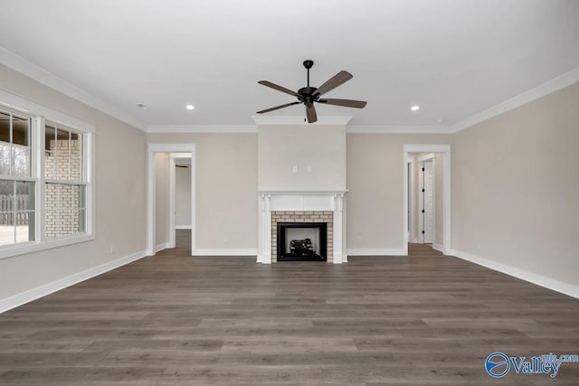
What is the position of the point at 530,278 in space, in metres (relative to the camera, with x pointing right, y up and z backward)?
(3.50, -1.25, -3.88)

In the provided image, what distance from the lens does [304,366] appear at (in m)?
1.95

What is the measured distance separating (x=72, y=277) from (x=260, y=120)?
3.80 meters

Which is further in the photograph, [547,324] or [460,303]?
[460,303]

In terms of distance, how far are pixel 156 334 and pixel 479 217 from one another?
5.45 metres

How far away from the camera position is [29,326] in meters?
2.53

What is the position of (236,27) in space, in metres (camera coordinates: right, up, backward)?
(-0.47, 1.47, -2.38)

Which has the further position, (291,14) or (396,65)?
(396,65)

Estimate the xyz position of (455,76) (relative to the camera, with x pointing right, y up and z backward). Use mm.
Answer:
(2094, 1472, -3369)

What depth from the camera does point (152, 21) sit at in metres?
2.30

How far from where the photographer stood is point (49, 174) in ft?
11.7

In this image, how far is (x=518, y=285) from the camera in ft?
12.2

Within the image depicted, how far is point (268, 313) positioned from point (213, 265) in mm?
2342

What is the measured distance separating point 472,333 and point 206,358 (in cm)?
232

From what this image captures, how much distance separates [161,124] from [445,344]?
5.84m

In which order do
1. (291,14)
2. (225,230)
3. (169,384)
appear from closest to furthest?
(169,384)
(291,14)
(225,230)

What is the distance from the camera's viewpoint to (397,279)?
400 cm

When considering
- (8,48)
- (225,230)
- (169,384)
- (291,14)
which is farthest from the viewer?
(225,230)

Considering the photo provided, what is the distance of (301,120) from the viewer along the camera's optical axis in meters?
5.04

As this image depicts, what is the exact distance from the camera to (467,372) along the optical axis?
6.16 feet

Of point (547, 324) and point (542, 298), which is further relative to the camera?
point (542, 298)

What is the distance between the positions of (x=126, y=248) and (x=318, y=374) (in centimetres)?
453

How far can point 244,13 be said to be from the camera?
7.18 ft
